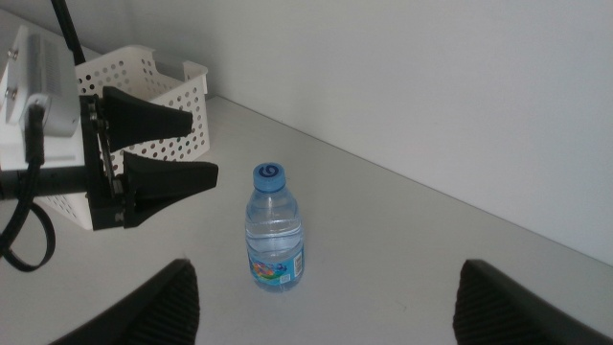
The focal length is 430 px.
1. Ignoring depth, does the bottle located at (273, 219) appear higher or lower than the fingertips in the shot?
Higher.
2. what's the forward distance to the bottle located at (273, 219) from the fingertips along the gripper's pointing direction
About 295 mm.
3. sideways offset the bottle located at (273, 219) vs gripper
Left: 42 mm.
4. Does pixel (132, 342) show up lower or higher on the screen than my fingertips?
Lower.
